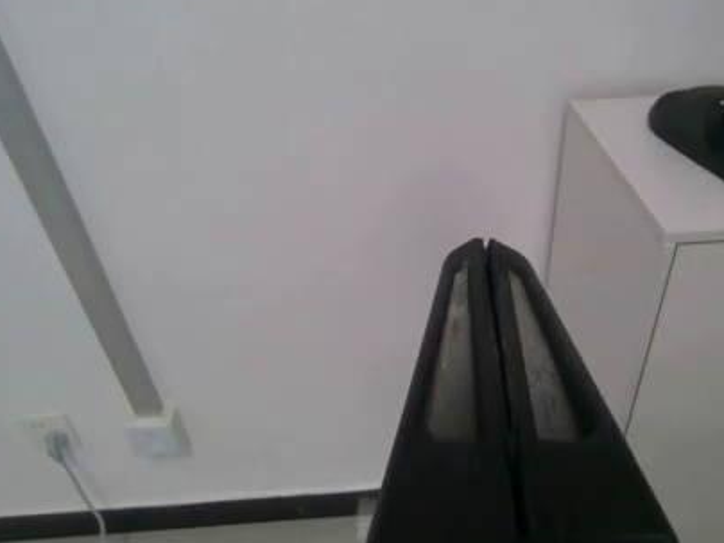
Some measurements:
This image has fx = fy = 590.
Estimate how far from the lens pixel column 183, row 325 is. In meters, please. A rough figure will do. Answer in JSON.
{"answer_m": 0.77}
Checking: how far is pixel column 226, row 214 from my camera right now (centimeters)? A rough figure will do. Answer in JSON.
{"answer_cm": 68}
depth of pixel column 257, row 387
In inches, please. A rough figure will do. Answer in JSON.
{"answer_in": 33}
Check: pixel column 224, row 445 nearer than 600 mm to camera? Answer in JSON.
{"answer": false}
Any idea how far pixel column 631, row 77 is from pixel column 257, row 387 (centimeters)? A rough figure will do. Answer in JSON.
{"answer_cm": 61}
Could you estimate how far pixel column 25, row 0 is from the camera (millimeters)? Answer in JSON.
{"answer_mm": 565}
